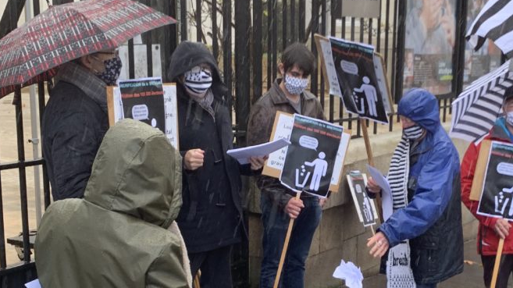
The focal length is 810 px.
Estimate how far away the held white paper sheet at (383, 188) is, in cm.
510.9
